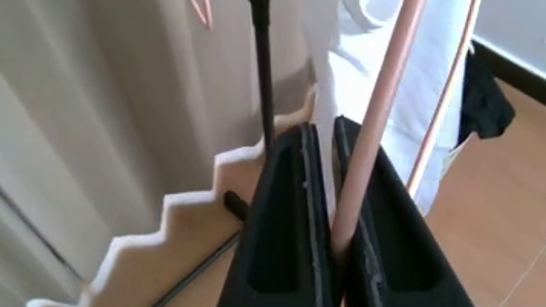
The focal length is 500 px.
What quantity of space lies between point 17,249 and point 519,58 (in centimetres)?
177.9

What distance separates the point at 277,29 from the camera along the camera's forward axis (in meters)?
1.19

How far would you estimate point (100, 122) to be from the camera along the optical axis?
1013mm

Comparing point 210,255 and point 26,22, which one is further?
point 210,255

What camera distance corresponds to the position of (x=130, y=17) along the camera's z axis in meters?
0.91

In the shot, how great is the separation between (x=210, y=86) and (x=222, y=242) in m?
0.45

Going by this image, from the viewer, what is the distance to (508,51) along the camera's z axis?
74.82 inches

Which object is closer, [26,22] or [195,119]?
[26,22]

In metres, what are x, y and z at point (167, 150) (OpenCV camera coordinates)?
(-0.254, -0.007, 1.202)

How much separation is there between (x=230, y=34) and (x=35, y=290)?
2.479 feet

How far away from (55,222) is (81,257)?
168 millimetres

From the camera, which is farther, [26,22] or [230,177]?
[230,177]

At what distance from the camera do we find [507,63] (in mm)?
1916

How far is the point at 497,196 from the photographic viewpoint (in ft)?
4.98

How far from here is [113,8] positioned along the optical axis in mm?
875

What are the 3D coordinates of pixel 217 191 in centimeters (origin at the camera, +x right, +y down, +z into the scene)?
(-15.9, 11.1, 144.0)

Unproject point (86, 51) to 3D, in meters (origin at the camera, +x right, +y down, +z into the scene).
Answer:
(-0.332, -0.182, 0.893)

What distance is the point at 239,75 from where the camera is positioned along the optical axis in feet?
3.93

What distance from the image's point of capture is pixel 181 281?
1.28 metres

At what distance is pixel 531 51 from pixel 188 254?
1.42 meters

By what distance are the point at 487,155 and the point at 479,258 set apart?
0.42 metres
